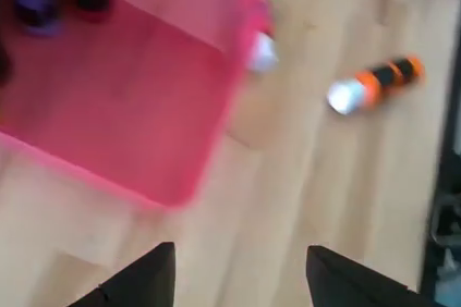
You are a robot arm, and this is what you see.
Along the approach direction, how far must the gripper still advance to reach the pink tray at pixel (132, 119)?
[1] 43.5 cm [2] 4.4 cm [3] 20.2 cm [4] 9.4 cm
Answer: [3] 20.2 cm
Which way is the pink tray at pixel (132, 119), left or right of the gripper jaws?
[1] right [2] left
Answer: [2] left
